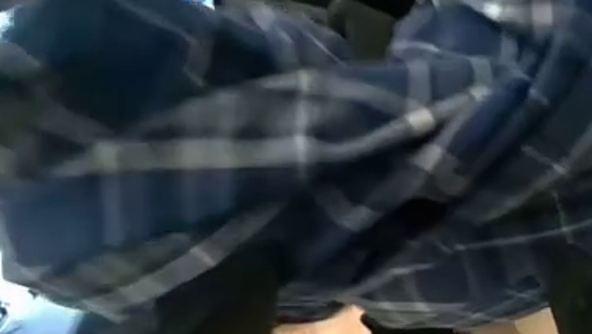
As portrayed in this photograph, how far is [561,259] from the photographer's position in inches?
3.66

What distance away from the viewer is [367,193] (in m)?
0.105

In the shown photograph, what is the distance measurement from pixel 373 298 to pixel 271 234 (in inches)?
1.18

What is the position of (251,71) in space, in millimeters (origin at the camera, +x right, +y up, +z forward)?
(-9, 20, 111)

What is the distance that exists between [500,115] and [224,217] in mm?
61

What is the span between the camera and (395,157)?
0.104 metres

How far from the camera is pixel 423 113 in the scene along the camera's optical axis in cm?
10.3

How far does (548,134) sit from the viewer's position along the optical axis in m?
0.104

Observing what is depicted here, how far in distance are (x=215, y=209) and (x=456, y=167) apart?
0.166 ft

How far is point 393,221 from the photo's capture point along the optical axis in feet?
0.355

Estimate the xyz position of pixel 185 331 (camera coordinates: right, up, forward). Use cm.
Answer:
(-1.4, -2.2, 6.9)

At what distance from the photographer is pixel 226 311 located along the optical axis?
0.255 ft

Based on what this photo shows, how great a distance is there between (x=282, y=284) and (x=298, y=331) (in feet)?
2.186

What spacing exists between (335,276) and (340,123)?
3.3cm

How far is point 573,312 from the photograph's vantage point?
0.285 feet

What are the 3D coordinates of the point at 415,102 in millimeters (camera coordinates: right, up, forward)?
(25, 13, 104)

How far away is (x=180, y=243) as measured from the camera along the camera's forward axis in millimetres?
108
